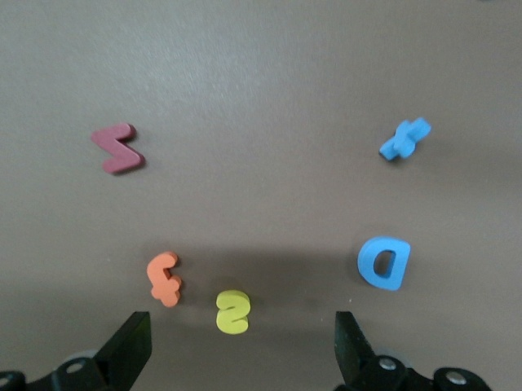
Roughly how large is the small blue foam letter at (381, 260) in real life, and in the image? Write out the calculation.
Actual span ~ 3.1 cm
Opposite edges: (375, 286), (388, 237)
Span in pixels = sqrt((388 - 375)**2 + (286 - 237)**2) = 51 px
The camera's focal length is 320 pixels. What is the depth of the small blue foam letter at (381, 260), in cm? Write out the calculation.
Distance = focal length * actual span / span in pixels = 320 * 3.1 / 51 = 19.5 cm
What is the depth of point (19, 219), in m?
0.18
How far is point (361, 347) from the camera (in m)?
0.12
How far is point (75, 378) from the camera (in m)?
0.10
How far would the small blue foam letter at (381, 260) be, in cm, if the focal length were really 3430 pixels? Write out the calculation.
Distance = focal length * actual span / span in pixels = 3430 * 3.1 / 51 = 208.5 cm
